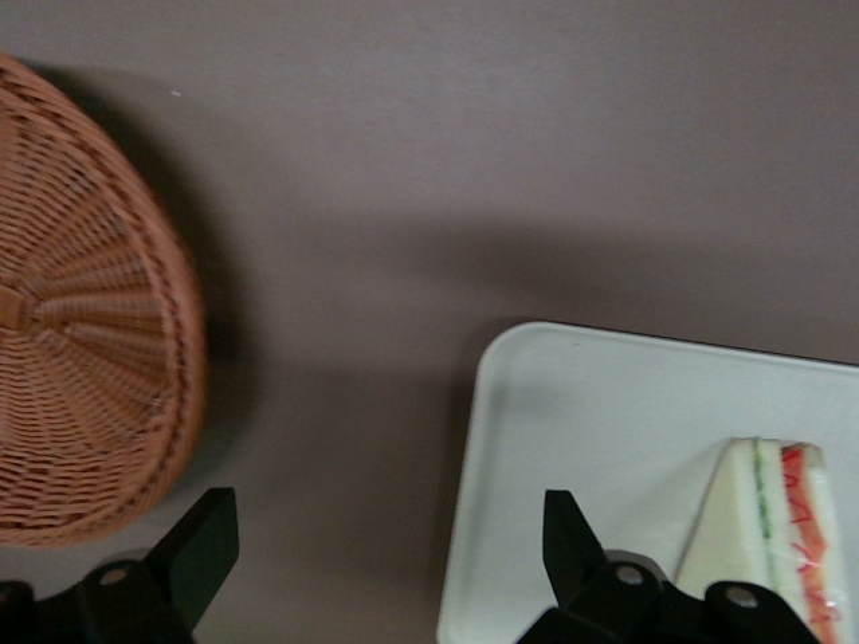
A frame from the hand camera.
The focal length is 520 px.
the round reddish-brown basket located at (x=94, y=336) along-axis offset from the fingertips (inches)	6.2
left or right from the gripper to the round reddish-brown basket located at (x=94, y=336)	left
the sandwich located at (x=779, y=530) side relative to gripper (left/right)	right
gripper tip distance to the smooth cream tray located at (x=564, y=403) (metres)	0.170
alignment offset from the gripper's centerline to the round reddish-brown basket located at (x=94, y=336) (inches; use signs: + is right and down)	(-7.6, -0.9)
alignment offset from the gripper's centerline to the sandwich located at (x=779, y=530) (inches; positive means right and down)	(7.8, 2.9)
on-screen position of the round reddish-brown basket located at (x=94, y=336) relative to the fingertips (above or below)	above
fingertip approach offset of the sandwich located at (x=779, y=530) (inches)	4.1
